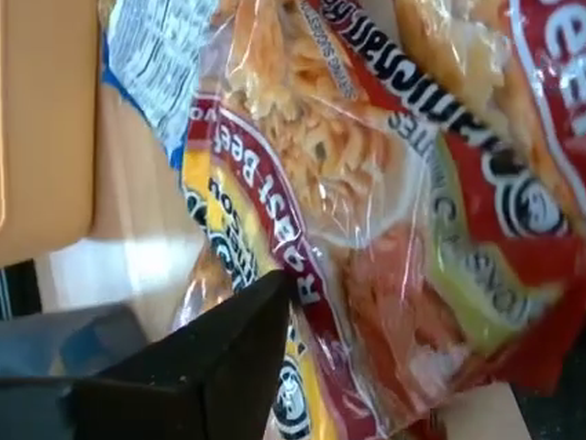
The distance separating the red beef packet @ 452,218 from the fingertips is 37 mm.
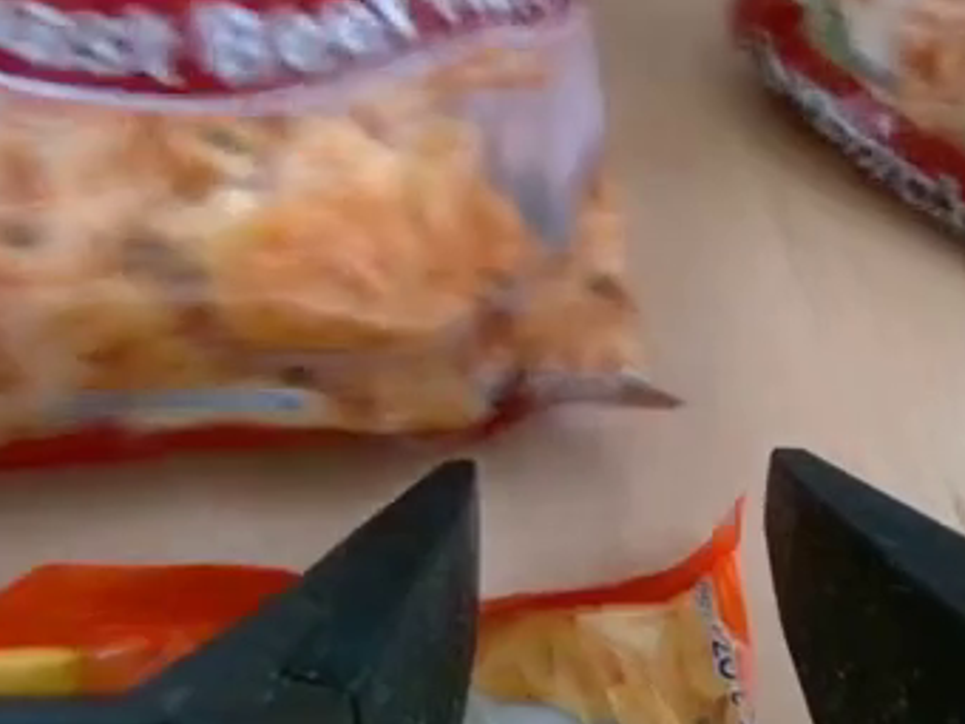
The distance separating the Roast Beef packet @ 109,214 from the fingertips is 65 mm.
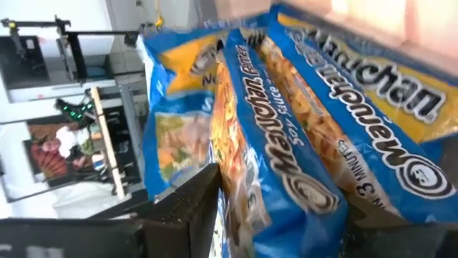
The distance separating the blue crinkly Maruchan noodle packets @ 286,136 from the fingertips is 37 mm.
